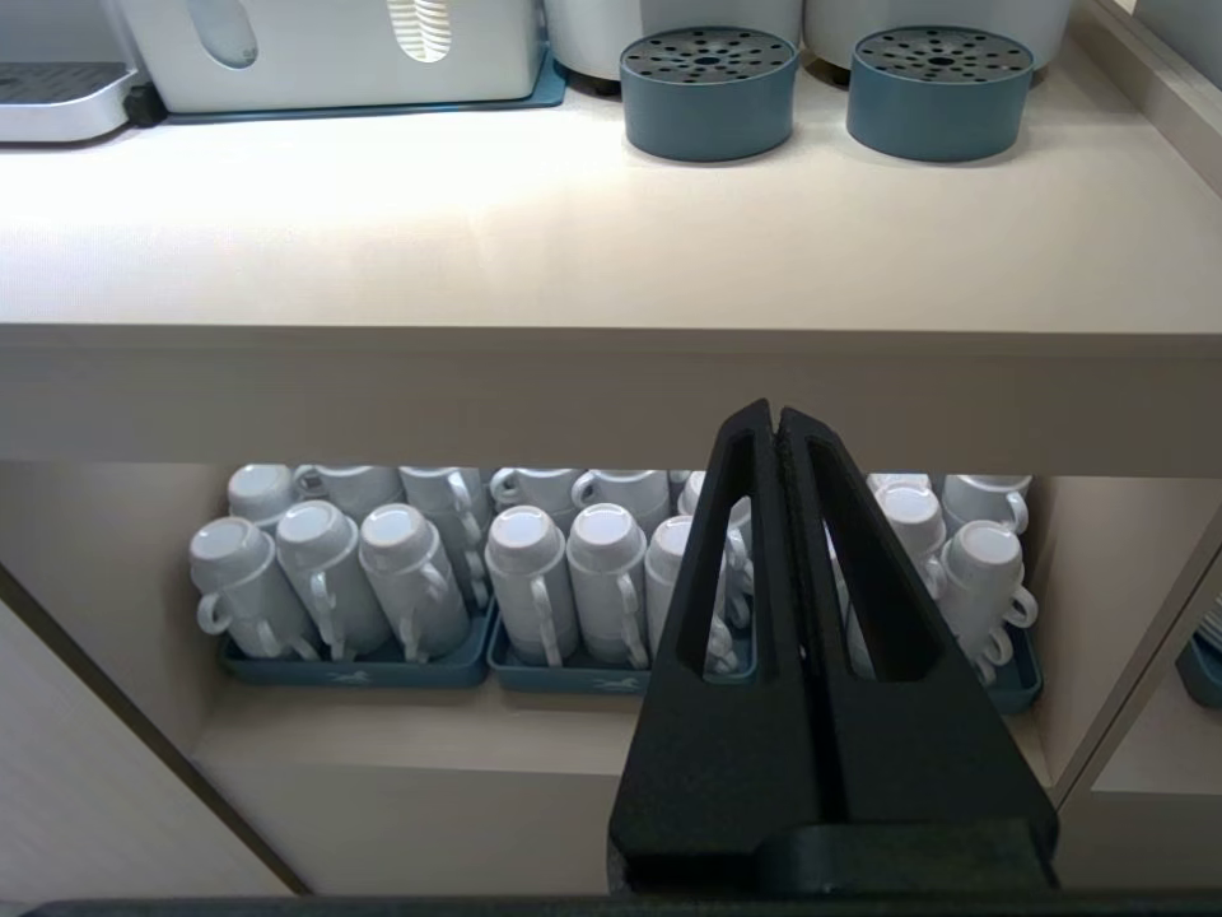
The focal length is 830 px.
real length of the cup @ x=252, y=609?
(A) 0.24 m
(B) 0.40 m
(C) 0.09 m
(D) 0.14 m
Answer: (D)
